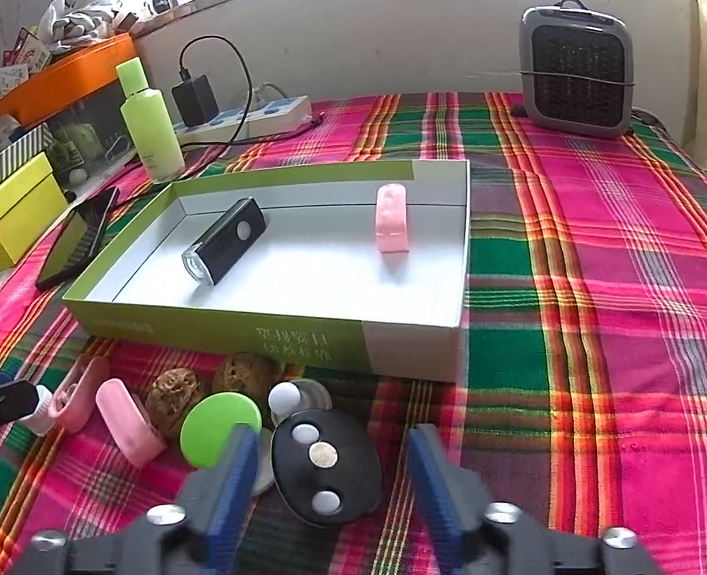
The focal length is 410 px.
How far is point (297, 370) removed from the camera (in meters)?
0.189

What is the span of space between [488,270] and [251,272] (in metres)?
0.144

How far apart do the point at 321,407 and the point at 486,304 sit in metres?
0.102

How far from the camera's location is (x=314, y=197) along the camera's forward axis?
0.296 metres

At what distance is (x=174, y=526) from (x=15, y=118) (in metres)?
0.775

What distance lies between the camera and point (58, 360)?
0.230m

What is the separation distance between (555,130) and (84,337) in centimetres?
46.5

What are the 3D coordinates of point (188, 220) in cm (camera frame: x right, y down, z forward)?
(-14.1, -6.0, 33.0)

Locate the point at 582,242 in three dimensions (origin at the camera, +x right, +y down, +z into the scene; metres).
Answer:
(0.143, -0.032, 0.228)

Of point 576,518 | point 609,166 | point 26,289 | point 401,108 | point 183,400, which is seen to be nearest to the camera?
point 576,518

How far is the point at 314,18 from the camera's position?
1.778 ft

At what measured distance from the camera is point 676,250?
209 mm

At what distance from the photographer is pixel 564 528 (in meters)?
0.113

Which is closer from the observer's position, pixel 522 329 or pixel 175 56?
pixel 522 329

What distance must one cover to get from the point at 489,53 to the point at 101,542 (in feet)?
2.190

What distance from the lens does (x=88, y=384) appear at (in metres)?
0.187

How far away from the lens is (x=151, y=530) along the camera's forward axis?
61 millimetres

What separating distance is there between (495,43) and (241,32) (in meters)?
0.399

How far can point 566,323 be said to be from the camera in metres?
0.184

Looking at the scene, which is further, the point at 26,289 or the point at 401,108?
the point at 401,108

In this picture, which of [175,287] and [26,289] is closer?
[175,287]

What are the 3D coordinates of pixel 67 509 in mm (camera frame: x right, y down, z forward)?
(-142, 106, 144)

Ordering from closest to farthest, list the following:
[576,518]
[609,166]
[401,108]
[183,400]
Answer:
[576,518] → [183,400] → [609,166] → [401,108]
